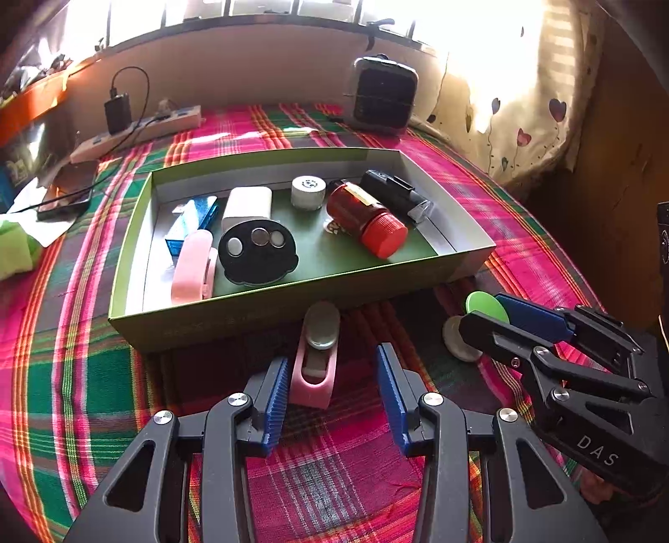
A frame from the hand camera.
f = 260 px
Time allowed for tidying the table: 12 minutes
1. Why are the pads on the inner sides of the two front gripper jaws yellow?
They aren't yellow; the pads on those jaws are blue.
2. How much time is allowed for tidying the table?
12 minutes
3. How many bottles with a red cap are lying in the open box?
There is one bottle with a red cap in the box.
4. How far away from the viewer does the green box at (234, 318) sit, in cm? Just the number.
11.0
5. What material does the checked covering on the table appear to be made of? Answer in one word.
Fabric
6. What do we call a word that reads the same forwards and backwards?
A word that reads the same in both directions is called a palindrome.
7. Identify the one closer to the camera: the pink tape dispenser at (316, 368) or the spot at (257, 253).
pink tape dispenser
